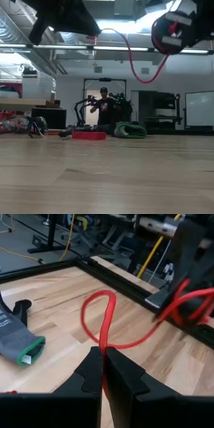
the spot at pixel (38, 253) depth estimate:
280.2 cm
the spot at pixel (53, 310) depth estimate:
45.3 cm
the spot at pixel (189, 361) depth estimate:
46.9 cm
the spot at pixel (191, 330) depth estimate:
55.7 cm
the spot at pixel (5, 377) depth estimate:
28.1 cm
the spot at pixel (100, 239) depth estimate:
320.7 cm
